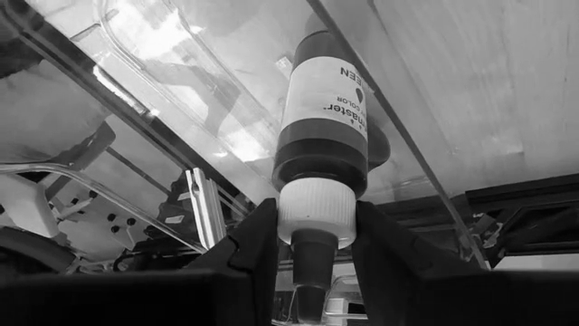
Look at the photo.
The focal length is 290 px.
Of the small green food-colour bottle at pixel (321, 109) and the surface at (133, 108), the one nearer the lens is the small green food-colour bottle at pixel (321, 109).
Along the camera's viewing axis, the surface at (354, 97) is 0.114 m out.
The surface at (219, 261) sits 0.062 m from the camera.
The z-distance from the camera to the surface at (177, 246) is 0.428 m.
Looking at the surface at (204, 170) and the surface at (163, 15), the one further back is the surface at (204, 170).
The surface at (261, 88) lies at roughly 0.196 m from the camera.
